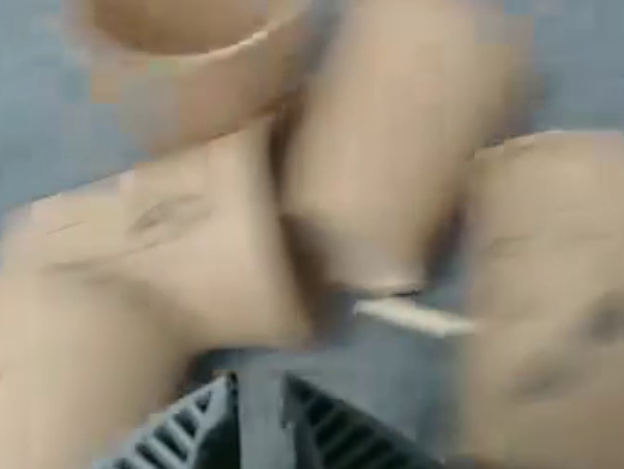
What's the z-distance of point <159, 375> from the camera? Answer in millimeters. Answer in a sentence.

In camera coordinates, point <159, 375> has a depth of 241 mm.

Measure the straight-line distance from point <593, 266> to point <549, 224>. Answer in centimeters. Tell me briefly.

Straight-line distance, point <593, 266> to point <549, 224>: 1.7 cm.

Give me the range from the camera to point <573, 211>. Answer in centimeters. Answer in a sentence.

The z-distance from the camera to point <573, 211> is 21.5 cm.

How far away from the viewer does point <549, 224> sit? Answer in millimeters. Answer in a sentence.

Relative to the camera, point <549, 224> sits at a depth of 216 mm.

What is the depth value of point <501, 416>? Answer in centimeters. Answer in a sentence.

Point <501, 416> is at a depth of 20.3 cm.

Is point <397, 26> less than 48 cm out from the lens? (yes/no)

yes

